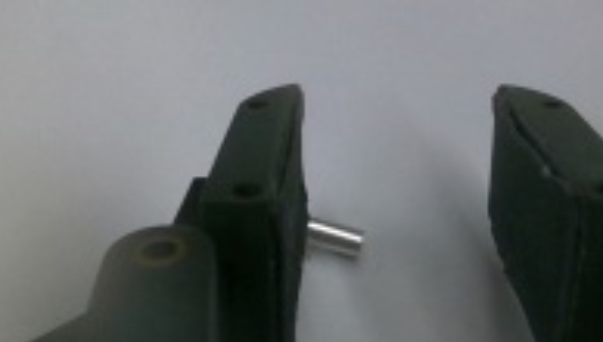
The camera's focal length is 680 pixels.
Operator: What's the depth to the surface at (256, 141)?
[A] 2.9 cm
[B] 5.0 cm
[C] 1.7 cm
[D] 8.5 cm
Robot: D
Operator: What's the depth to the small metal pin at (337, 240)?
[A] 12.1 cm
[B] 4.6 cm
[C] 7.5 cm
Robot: A
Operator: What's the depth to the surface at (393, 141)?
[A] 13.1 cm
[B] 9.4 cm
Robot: A
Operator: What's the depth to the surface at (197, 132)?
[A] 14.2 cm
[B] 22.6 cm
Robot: A
